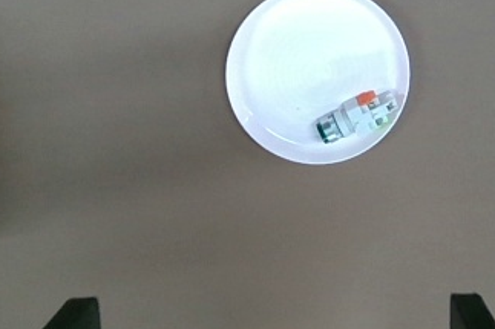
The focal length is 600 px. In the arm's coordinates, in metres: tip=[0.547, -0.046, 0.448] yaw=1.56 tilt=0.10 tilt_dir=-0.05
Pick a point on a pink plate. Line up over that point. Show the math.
Pink plate: pixel (282, 66)
Going straight down, the gripper lands at: (300, 55)
Offset right in the picture ≈ -0.019 m
Offset up in the picture ≈ -0.011 m
Picture right, in the arm's axes = (cos(yaw), sin(yaw)) = (cos(1.56), sin(1.56)) = (0.011, 1.000)
Picture up, in the arm's axes = (-sin(yaw), cos(yaw)) = (-1.000, 0.011)
Move = offset right × picture right + offset up × picture up = -0.019 × (0.011, 1.000) + (-0.011) × (-1.000, 0.011) = (0.011, -0.019) m
Target = tip + move = (0.547, -0.046) + (0.011, -0.019) = (0.558, -0.065) m
Distance to move = √(0.011² + (-0.019)²) = 0.022 m
Lined up before the move (within 0.02 m)? 0.022 ≥ 0.02, so no
